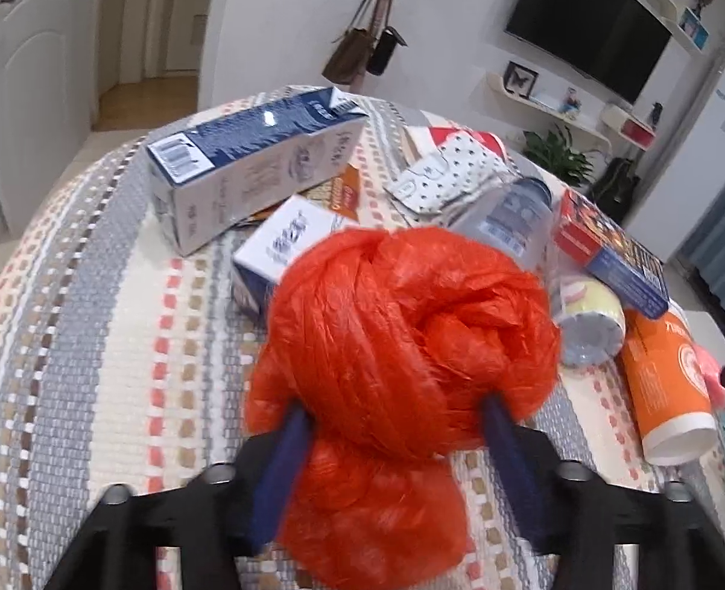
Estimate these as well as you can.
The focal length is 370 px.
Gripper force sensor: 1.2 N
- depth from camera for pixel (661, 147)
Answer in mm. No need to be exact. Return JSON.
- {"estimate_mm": 1946}
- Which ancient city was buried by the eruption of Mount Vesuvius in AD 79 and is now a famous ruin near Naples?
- Pompeii
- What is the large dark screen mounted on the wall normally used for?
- Watching
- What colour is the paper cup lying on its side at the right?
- Orange and white
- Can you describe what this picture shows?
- A gripper is in front of a crumpled red plastic bag on a patterned woven cloth, with cartons, a paper cup and other packaging around it in a living space.
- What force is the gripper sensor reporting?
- The gripper force sensor reads 1.2 N.
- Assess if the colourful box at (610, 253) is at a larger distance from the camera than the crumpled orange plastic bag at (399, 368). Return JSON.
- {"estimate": true}
